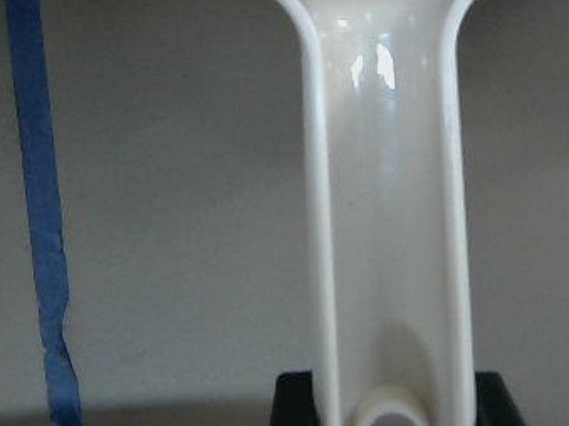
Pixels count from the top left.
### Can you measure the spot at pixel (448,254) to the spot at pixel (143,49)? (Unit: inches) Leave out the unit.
4.7

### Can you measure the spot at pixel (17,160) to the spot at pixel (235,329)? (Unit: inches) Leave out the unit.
3.3

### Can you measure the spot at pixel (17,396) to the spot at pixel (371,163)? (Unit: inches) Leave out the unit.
6.2

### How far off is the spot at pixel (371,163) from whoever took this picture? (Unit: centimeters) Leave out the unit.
15.5

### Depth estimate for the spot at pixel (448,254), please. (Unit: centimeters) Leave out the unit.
15.2

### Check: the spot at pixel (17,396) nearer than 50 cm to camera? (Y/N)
Y

